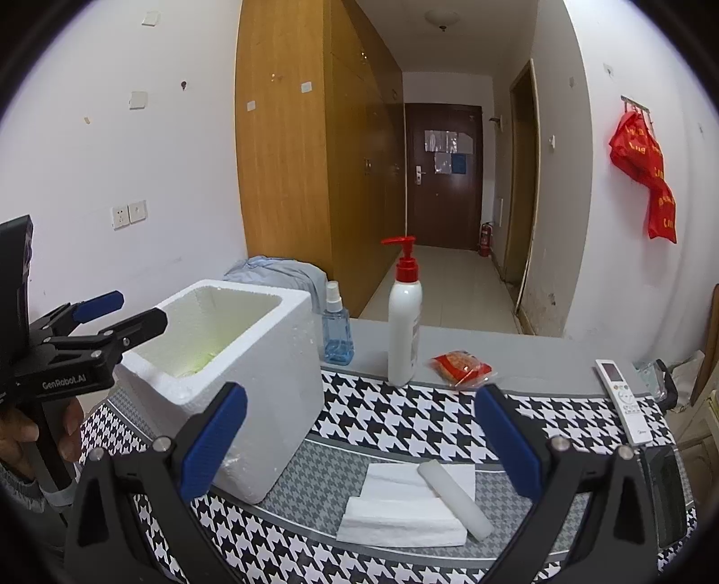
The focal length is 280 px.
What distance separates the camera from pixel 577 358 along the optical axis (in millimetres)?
375

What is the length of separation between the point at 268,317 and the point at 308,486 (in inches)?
7.02

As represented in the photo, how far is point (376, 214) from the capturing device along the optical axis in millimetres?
2217

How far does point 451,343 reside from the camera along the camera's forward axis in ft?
1.478

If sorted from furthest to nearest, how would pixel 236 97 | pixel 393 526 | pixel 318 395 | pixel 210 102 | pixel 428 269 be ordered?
pixel 428 269, pixel 236 97, pixel 210 102, pixel 318 395, pixel 393 526

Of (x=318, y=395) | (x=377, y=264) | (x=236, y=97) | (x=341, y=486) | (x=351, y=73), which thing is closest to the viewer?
(x=341, y=486)

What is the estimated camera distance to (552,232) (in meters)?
1.320

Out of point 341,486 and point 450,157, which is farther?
point 450,157

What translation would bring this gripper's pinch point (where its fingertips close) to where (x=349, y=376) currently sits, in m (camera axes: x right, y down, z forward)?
(-0.017, 0.068, 0.266)

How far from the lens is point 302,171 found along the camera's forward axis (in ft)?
4.233

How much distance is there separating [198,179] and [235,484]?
4.689ft

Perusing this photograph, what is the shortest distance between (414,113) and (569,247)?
295.9cm

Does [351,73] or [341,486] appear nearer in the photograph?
[341,486]

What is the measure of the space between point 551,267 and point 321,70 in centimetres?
167.0

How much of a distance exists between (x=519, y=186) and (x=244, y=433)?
9.061 ft

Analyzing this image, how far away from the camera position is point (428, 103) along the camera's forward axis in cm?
284.3

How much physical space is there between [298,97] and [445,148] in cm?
264.3

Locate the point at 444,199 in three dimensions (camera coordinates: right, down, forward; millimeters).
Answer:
(1135, -1428, 3403)

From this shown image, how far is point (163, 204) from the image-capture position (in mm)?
956

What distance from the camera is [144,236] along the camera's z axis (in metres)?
0.899

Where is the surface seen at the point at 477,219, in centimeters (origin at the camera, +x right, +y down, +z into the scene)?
(160.2, -117.6, 337.3)

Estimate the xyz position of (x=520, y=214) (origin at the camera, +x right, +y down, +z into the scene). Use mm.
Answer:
(1531, -868, 2202)

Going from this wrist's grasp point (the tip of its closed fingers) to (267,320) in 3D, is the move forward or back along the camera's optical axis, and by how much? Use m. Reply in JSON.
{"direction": "forward", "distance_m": 0.096}

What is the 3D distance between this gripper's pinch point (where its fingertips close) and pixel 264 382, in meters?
0.118

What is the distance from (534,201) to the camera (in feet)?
5.193

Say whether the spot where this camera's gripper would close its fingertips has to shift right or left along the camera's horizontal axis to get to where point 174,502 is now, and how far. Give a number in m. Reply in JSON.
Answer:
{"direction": "left", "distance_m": 0.045}
